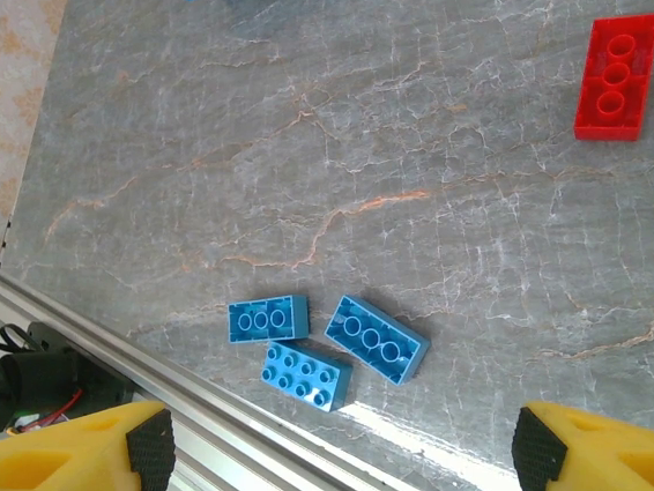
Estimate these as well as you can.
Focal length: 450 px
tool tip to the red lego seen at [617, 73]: 254 millimeters
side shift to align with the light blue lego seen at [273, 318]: 51 millimeters left
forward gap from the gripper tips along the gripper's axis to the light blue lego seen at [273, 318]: 215 millimeters
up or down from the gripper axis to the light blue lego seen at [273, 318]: down
